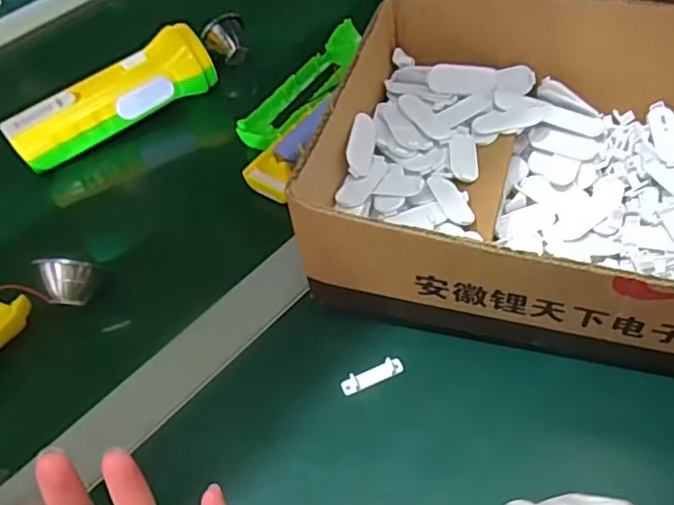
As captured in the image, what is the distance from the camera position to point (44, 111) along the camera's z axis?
530mm

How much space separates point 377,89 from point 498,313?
0.651 feet

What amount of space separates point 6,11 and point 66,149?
0.29m

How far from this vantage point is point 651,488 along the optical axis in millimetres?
288

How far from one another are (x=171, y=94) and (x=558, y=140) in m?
0.32

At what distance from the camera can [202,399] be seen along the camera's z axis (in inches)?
14.12

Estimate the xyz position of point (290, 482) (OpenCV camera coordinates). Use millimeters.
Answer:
(-24, 123, 306)

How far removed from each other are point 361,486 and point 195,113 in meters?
0.41

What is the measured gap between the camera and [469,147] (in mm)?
416

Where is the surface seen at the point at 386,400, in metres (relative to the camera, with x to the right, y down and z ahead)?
(0.029, 0.086, 0.329)

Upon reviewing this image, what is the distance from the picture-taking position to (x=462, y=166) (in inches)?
15.91

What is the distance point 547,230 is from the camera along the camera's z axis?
391 mm

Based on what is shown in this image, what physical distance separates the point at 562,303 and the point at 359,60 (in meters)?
0.21

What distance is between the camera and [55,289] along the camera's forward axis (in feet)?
1.35

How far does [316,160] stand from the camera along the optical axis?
35.3 cm

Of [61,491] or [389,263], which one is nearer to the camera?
[61,491]

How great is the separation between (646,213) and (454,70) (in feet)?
0.56

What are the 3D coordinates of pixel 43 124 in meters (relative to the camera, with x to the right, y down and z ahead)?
(-0.217, -0.089, 0.524)

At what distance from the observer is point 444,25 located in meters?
0.45
